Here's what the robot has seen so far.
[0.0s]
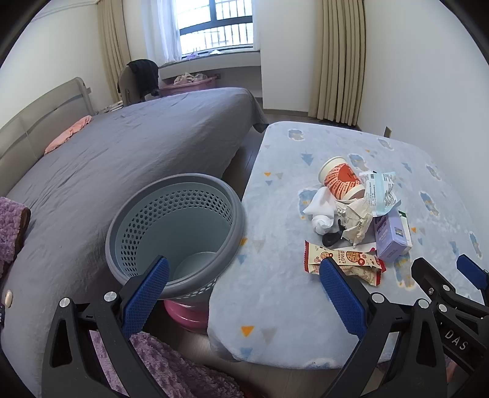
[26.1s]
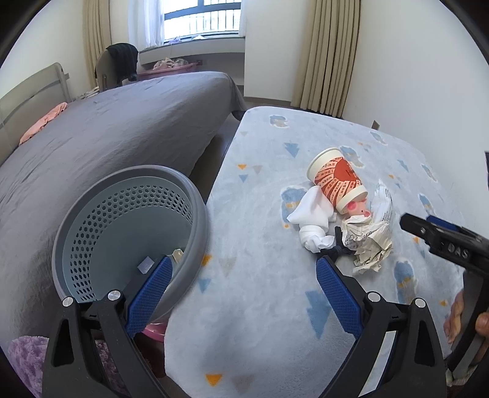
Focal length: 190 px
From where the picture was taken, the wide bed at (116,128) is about 39.9 cm away.
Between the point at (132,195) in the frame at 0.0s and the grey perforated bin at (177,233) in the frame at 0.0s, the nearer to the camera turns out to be the point at (132,195) in the frame at 0.0s.
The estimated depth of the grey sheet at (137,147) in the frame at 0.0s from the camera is 51.5 cm.
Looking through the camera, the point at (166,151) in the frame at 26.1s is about 50.7 cm away.
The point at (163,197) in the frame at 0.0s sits 40.6 cm from the camera.
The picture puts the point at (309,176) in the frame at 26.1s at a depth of 27.5 cm.
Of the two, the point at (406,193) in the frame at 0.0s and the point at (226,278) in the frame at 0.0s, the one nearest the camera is the point at (226,278) in the frame at 0.0s.
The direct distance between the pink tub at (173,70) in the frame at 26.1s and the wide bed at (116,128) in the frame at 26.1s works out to 178.0 cm.
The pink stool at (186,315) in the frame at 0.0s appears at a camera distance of 41.7 cm.
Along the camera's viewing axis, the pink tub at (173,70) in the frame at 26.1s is 157.0 cm out.
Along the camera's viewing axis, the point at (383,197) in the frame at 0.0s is 23.1 cm out.
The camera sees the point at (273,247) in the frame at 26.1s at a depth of 21.8 cm.
